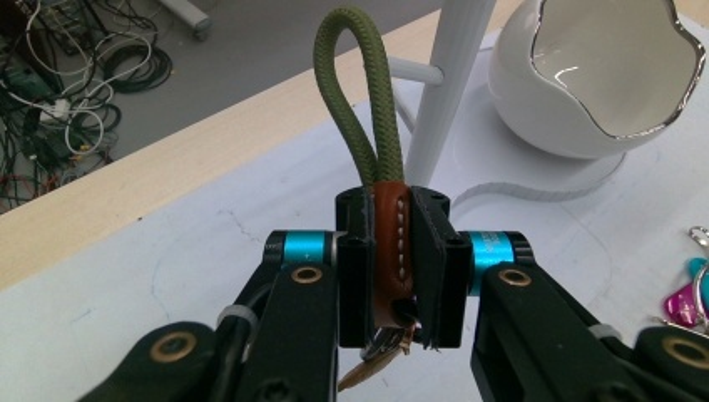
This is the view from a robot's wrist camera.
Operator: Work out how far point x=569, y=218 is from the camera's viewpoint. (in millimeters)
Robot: 282 mm
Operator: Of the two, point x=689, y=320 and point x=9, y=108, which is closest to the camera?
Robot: point x=689, y=320
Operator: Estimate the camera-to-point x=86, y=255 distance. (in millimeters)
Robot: 257 mm
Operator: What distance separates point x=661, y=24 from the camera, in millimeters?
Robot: 259 mm
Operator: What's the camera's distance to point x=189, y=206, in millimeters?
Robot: 278 mm
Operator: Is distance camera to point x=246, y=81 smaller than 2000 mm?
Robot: yes
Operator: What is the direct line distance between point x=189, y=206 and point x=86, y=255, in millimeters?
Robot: 76 mm
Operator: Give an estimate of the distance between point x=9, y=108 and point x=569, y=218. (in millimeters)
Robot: 1481 mm
